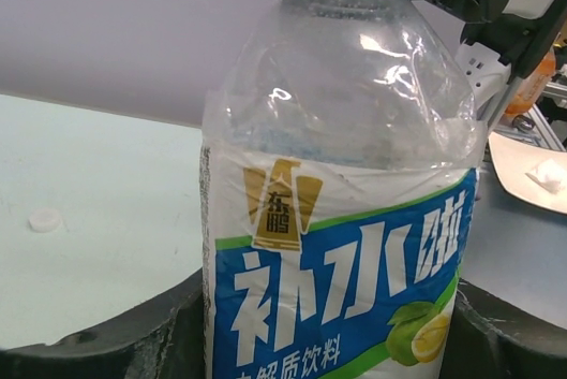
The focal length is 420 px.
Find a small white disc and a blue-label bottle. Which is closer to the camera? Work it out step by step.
Small white disc: pixel (44, 221), depth ≈ 52.4 cm
Blue-label bottle: pixel (337, 164), depth ≈ 8.0 cm
Depths: 8.0 < 52.4
Closer: blue-label bottle
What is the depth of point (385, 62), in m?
0.09
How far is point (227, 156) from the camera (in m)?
0.08
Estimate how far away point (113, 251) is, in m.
0.52
